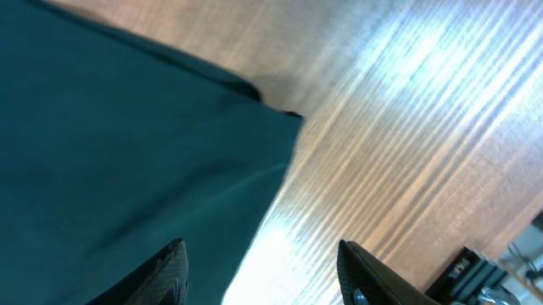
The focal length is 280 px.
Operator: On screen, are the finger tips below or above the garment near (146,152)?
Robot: In the image, the finger tips are below the garment near (146,152).
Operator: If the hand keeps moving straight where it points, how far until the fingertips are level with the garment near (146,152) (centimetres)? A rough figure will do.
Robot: About 10 centimetres along the axis.
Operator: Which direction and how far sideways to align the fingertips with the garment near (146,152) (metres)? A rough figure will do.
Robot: Estimate: 0.08 metres to the left.
